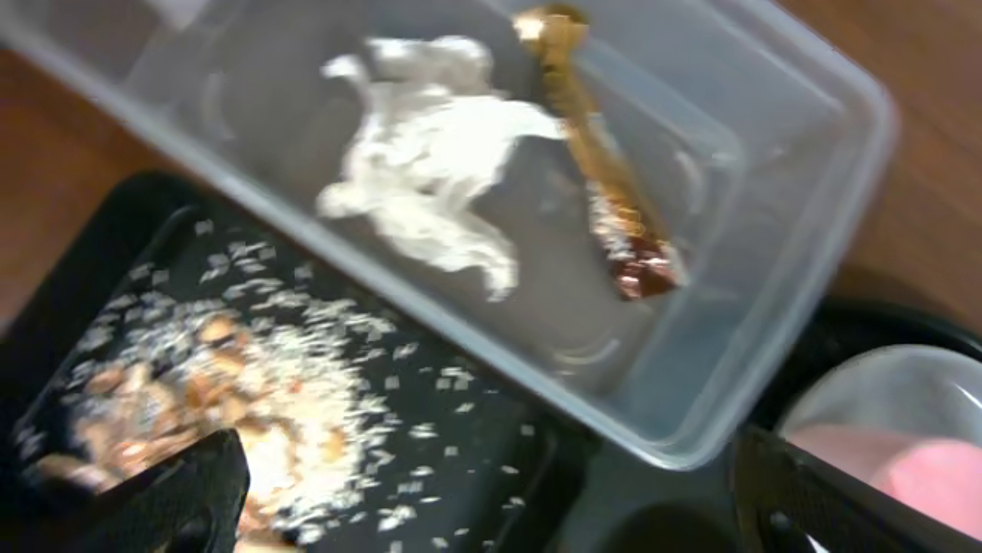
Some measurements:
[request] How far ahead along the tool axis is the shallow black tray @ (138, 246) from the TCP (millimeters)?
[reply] Looks like 175 millimeters.
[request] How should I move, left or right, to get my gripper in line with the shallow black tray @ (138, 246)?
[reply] Going by the photo, left.
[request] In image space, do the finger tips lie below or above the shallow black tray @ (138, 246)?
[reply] The finger tips appear below the shallow black tray @ (138, 246) in the photo.
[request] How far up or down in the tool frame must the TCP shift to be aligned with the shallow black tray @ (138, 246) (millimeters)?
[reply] It's 30 millimeters down.
